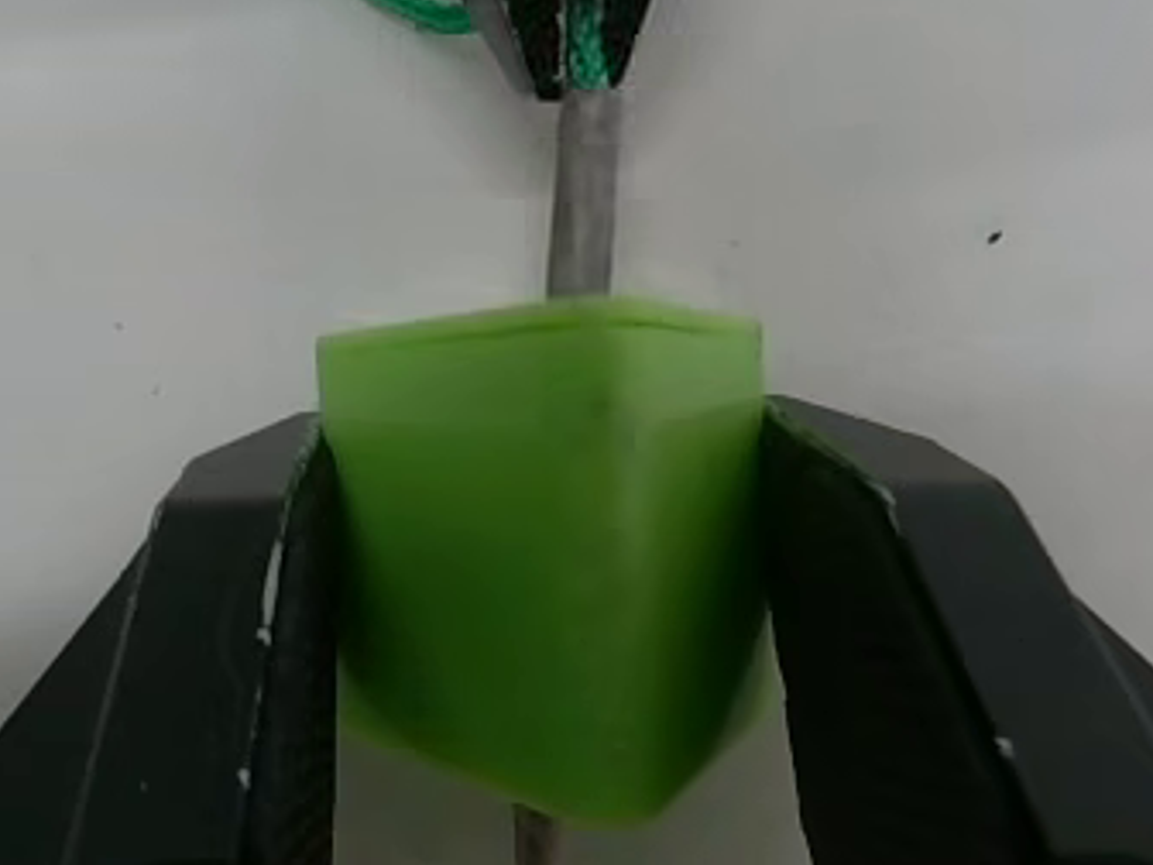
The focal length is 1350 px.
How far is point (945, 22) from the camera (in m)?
0.108
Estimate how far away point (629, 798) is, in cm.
8.2
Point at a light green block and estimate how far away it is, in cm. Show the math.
Location: (547, 465)
Opposite edges: (541, 307), (547, 808)
Span in pixels = sqrt((547 - 541)^2 + (808 - 307)^2) = 501 px
Real span ≈ 3.2 cm
Depth = focal length * real span / span in pixels = 1350 * 3.2 / 501 = 8.6 cm
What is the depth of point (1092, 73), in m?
0.108
